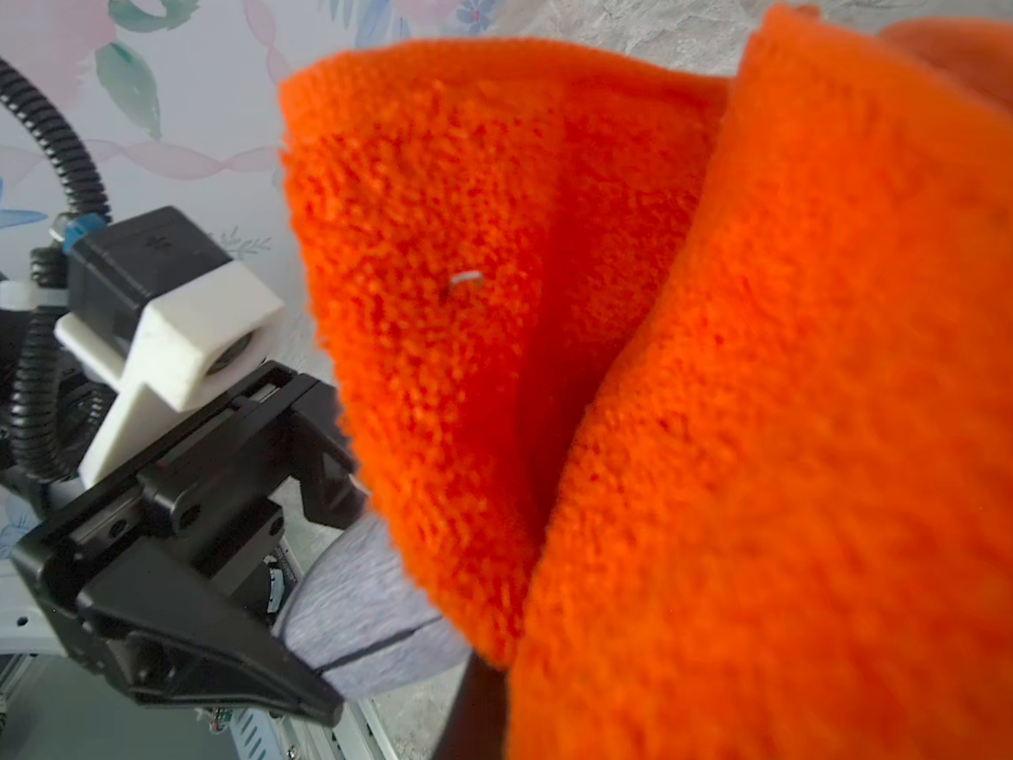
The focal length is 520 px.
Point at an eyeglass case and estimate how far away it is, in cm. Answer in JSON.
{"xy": [365, 626], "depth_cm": 15.7}
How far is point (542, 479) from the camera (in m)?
0.070
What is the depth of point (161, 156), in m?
0.582
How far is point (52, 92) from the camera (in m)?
0.506
